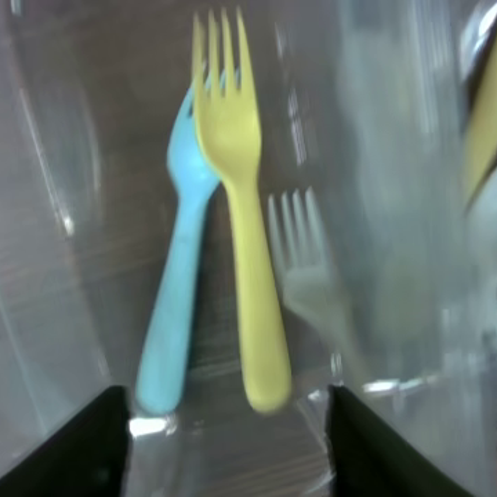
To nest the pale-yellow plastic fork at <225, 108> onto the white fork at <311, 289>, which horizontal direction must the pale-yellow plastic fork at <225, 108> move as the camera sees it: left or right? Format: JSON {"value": "right"}
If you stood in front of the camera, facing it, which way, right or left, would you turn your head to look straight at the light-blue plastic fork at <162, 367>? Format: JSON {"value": "right"}
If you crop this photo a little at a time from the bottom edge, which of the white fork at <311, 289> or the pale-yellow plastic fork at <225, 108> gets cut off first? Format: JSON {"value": "the white fork"}
